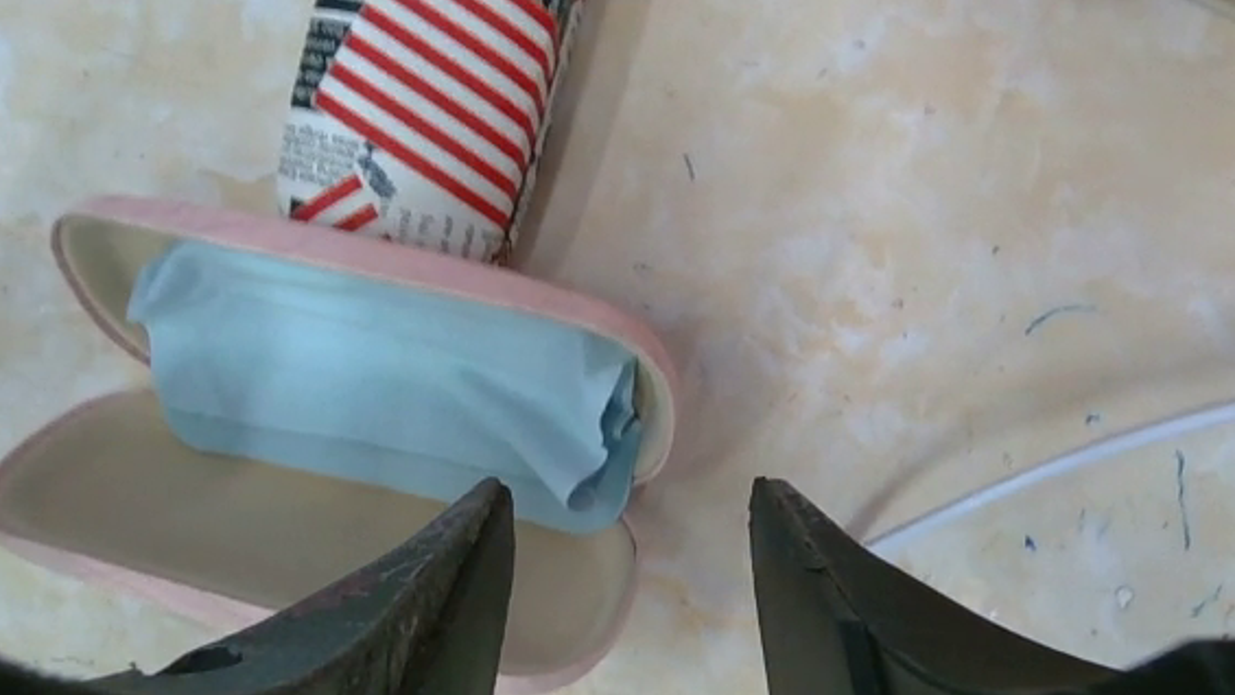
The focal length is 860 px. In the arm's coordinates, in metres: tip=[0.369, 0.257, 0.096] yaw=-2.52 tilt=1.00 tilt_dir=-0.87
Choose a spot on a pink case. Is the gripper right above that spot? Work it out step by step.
Pink case: at (101, 497)
Spot straight below the gripper: (676, 492)
Gap right in the picture ≈ -0.139 m
Gap up in the picture ≈ -0.002 m
Picture right, in the arm's axes = (cos(yaw), sin(yaw)) = (cos(-2.52), sin(-2.52)) = (-0.813, -0.582)
Picture up, in the arm's axes = (-sin(yaw), cos(yaw)) = (0.582, -0.813)
Move = gap right × picture right + gap up × picture up = -0.139 × (-0.813, -0.582) + (-0.002) × (0.582, -0.813) = (0.112, 0.083) m
Target = tip + move = (0.369, 0.257) + (0.112, 0.083) = (0.481, 0.340) m
Length of the move = √(0.112² + 0.083²) = 0.139 m
Lined up (within 0.02 m)? 0.139 ≥ 0.02, so no
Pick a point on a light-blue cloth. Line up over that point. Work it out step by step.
Light-blue cloth: at (296, 366)
Spot straight below the gripper: (676, 492)
Gap right in the picture ≈ -0.096 m
Gap up in the picture ≈ 0.032 m
Picture right, in the arm's axes = (cos(yaw), sin(yaw)) = (cos(-2.52), sin(-2.52)) = (-0.813, -0.582)
Picture up, in the arm's axes = (-sin(yaw), cos(yaw)) = (0.582, -0.813)
Move = gap right × picture right + gap up × picture up = -0.096 × (-0.813, -0.582) + 0.032 × (0.582, -0.813) = (0.097, 0.030) m
Target = tip + move = (0.369, 0.257) + (0.097, 0.030) = (0.466, 0.287) m
Length of the move = √(0.097² + 0.030²) = 0.102 m
Lined up to begin with (within 0.02 m)? 0.102 ≥ 0.02, so no
